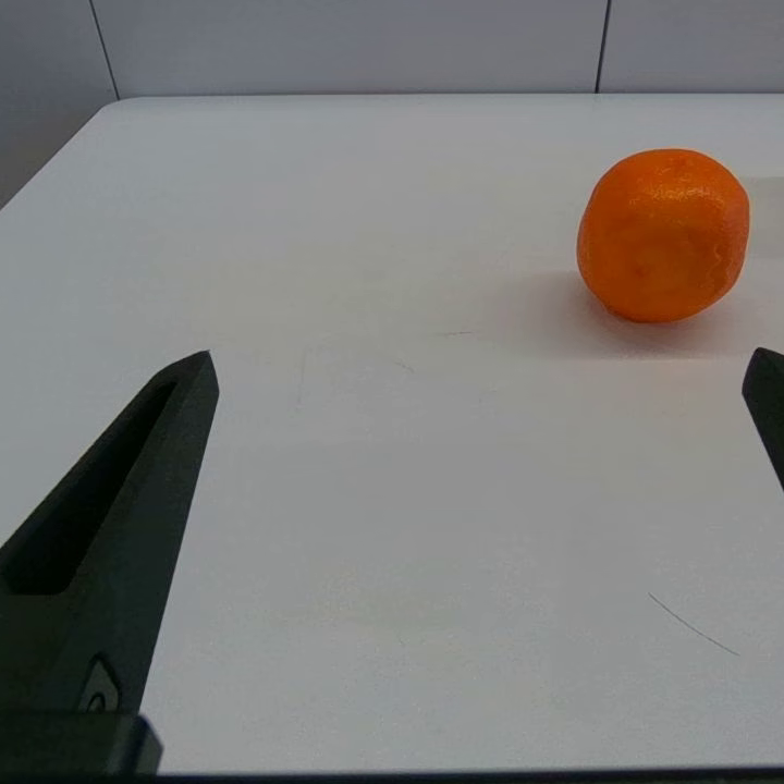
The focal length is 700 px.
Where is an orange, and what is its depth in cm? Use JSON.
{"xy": [666, 219], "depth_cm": 28.8}
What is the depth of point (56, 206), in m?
0.438
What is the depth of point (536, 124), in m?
0.536
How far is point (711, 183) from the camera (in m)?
0.293
